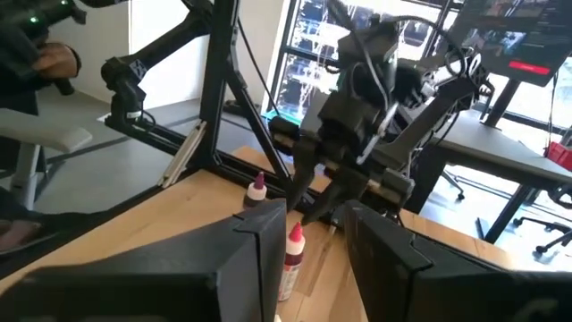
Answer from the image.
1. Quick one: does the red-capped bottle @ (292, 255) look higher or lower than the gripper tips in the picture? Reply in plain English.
The red-capped bottle @ (292, 255) is lower in the picture.
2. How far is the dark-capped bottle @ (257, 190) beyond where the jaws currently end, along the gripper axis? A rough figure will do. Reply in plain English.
296 millimetres ahead.
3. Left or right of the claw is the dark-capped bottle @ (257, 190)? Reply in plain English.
Should be left.
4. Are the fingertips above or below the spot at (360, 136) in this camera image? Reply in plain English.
The fingertips appear below the spot at (360, 136) in the camera image.
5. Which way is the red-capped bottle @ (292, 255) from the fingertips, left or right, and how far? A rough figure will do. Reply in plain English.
Approximately 10 millimetres left.
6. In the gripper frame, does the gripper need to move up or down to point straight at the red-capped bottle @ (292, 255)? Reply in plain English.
It's down in the gripper's frame.
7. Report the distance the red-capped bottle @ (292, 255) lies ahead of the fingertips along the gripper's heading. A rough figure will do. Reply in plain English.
About 193 millimetres, forward only.
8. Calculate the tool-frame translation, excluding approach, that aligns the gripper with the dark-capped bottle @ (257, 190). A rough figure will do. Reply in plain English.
You'd move 62 millimetres left and 138 millimetres down.
